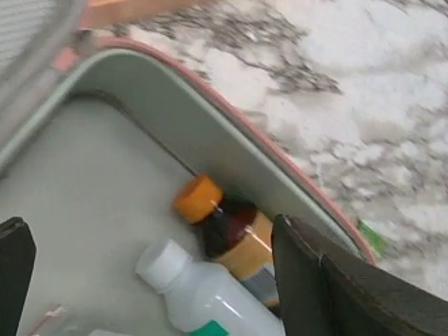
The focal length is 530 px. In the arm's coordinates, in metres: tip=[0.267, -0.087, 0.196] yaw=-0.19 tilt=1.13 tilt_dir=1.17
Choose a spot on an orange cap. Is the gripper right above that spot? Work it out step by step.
Orange cap: pixel (200, 195)
Where the gripper would land: (39, 251)
Offset right in the image ≈ 0.088 m
Offset up in the image ≈ 0.032 m
Image right, in the arm's axes = (cos(yaw), sin(yaw)) = (cos(-0.19), sin(-0.19)) = (0.982, -0.189)
Image up, in the arm's axes = (-sin(yaw), cos(yaw)) = (0.189, 0.982)
Move = offset right × image right + offset up × image up = 0.088 × (0.982, -0.189) + 0.032 × (0.189, 0.982) = (0.092, 0.015) m
Goal = tip + move = (0.267, -0.087) + (0.092, 0.015) = (0.359, -0.072) m
Distance to move = √(0.092² + 0.015²) = 0.093 m
Lined up (within 0.02 m)? 0.093 ≥ 0.02, so no
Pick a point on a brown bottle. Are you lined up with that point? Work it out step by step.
Brown bottle: pixel (233, 229)
Where the gripper would land: (39, 251)
Offset right in the image ≈ 0.107 m
Offset up in the image ≈ 0.012 m
Image right, in the arm's axes = (cos(yaw), sin(yaw)) = (cos(-0.19), sin(-0.19)) = (0.982, -0.189)
Image up, in the arm's axes = (-sin(yaw), cos(yaw)) = (0.189, 0.982)
Move = offset right × image right + offset up × image up = 0.107 × (0.982, -0.189) + 0.012 × (0.189, 0.982) = (0.107, -0.008) m
Goal = tip + move = (0.267, -0.087) + (0.107, -0.008) = (0.374, -0.095) m
Distance to move = √(0.107² + (-0.008)²) = 0.107 m
Lined up (within 0.02 m)? 0.107 ≥ 0.02, so no
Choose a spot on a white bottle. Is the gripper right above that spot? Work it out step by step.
White bottle: pixel (209, 306)
Where the gripper would land: (39, 251)
Offset right in the image ≈ 0.089 m
Offset up in the image ≈ -0.032 m
Image right, in the arm's axes = (cos(yaw), sin(yaw)) = (cos(-0.19), sin(-0.19)) = (0.982, -0.189)
Image up, in the arm's axes = (-sin(yaw), cos(yaw)) = (0.189, 0.982)
Move = offset right × image right + offset up × image up = 0.089 × (0.982, -0.189) + (-0.032) × (0.189, 0.982) = (0.081, -0.048) m
Goal = tip + move = (0.267, -0.087) + (0.081, -0.048) = (0.348, -0.135) m
Distance to move = √(0.081² + (-0.048)²) = 0.094 m
Lined up (within 0.02 m)? 0.094 ≥ 0.02, so no
